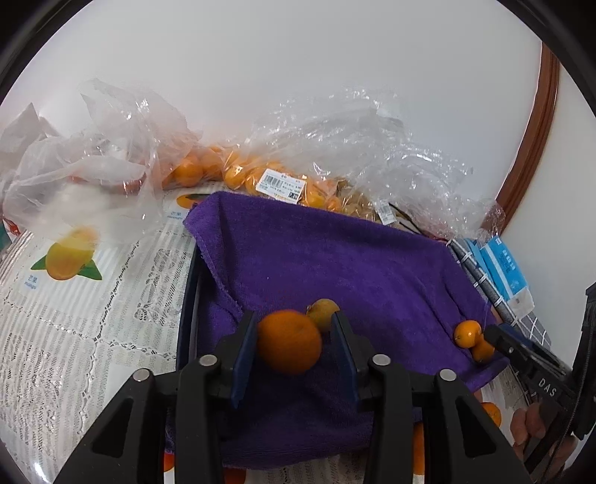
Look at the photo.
[request] Tell me the distance from the viewpoint to the orange @ (289, 341). In meters, please.
[reply] 0.114
[request] camera to the dark-rimmed tray @ (190, 298) distance pls
In meters, please.
[reply] 0.121
[request] what depth is the purple towel @ (335, 253) at
In meters, please.
[reply] 0.247
[request] Kindly provide the distance between the orange @ (289, 341) and the dark-rimmed tray @ (190, 298). In meters, please.
[reply] 0.062
[request] What is the distance between the spot at pixel (197, 145) and the small yellow-green fruit @ (323, 312), measured point to point, in meters?
[reply] 0.285
[request] Please report the distance between the lens and the small yellow-green fruit @ (323, 312). In meters, please.
[reply] 0.155
[request] Camera-to-spot at pixel (197, 145) range, in meters?
[reply] 0.280
